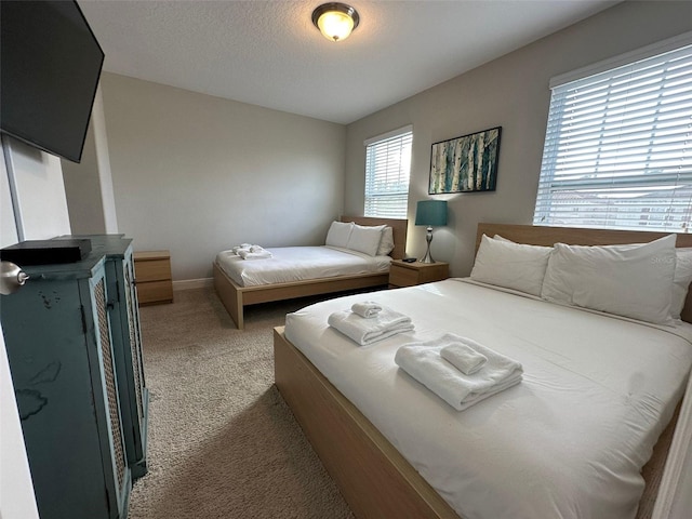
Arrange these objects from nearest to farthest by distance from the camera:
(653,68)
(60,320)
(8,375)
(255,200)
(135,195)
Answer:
1. (8,375)
2. (60,320)
3. (653,68)
4. (135,195)
5. (255,200)

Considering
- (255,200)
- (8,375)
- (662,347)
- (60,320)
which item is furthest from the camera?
(255,200)

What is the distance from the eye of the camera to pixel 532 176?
2344 mm

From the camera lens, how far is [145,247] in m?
3.51

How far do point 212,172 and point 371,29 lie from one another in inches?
103

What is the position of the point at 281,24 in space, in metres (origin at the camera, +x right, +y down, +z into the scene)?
(-0.49, -1.79, 2.14)

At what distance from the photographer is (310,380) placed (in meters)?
1.33

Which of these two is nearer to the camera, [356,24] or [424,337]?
[424,337]

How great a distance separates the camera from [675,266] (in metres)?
1.51

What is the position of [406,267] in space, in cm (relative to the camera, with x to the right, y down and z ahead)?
(63, 9, 297)

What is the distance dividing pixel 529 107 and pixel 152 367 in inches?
141

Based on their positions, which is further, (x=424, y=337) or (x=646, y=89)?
(x=646, y=89)

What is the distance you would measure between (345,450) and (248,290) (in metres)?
1.87

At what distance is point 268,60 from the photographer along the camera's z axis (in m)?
2.66

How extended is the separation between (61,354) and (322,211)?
4107 mm

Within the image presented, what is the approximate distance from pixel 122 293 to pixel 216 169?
3087mm

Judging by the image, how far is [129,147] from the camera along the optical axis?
3.27 meters

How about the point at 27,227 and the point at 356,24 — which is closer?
the point at 27,227

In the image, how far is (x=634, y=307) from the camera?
1558 mm

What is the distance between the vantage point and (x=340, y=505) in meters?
1.12

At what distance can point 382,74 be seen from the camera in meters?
2.89

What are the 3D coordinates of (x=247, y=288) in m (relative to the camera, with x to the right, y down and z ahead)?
(-0.93, 0.27, 2.65)

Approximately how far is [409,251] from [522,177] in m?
1.53
